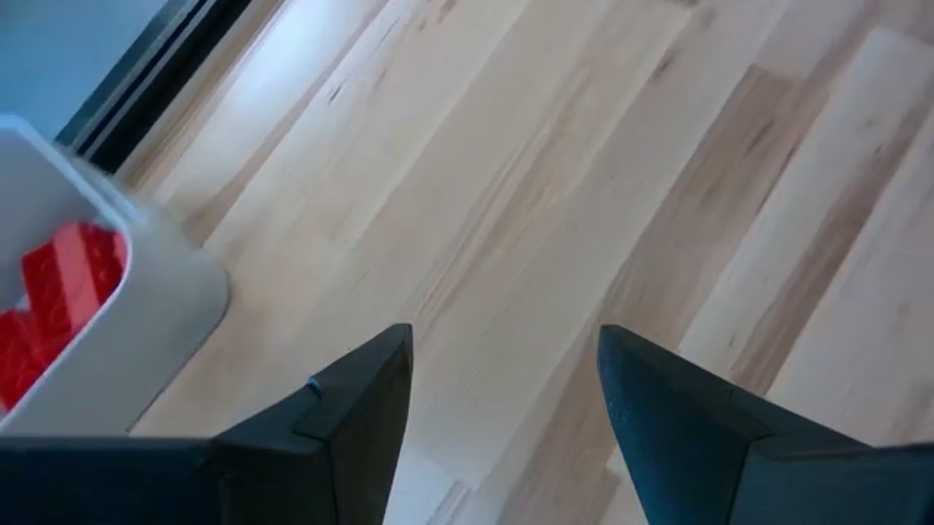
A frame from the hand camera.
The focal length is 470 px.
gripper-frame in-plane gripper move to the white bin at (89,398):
19.7 cm left / 8.4 cm down.
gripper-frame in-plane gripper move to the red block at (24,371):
27.2 cm left / 9.6 cm down.
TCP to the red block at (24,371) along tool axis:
13.9 cm.
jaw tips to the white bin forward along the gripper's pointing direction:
9.6 cm.
